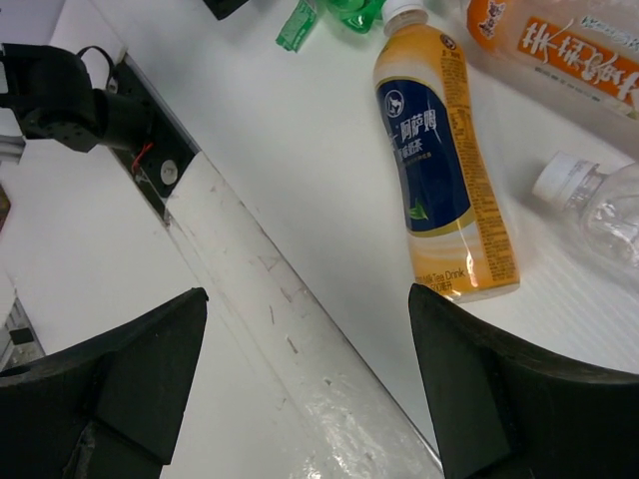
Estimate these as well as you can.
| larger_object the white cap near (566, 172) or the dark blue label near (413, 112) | The dark blue label. |
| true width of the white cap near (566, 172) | 2.0 centimeters. |
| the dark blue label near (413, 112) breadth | 3.8 centimeters. |
